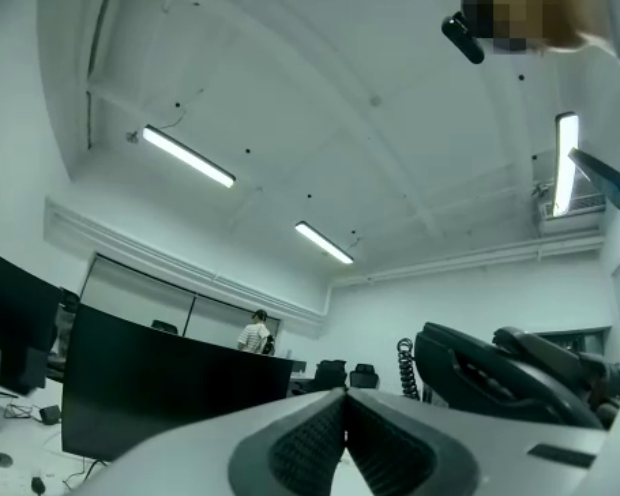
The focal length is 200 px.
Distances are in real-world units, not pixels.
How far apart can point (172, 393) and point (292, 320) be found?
3994mm

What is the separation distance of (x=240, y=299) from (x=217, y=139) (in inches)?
93.32

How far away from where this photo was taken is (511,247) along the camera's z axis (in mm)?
2177

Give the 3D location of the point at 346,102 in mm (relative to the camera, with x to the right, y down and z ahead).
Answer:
(314, -1442, 1862)

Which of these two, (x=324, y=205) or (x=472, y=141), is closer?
(x=472, y=141)

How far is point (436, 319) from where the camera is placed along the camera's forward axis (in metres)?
2.780

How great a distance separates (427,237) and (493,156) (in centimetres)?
179.2

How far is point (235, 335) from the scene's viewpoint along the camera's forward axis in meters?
3.520

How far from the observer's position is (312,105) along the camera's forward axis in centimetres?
204.2

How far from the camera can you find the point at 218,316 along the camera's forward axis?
3.473 meters

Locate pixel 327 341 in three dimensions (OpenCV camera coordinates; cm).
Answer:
(35.3, 202.2, 414.0)

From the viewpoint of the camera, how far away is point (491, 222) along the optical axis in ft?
8.193

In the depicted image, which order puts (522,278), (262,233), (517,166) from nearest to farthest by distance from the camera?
(517,166) < (522,278) < (262,233)

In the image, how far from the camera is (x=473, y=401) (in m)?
0.088

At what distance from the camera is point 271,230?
400.4cm

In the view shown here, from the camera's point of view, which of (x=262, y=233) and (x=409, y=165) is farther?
(x=262, y=233)

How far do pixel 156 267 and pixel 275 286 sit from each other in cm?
206.2

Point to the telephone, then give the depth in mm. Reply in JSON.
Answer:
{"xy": [498, 375], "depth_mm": 81}
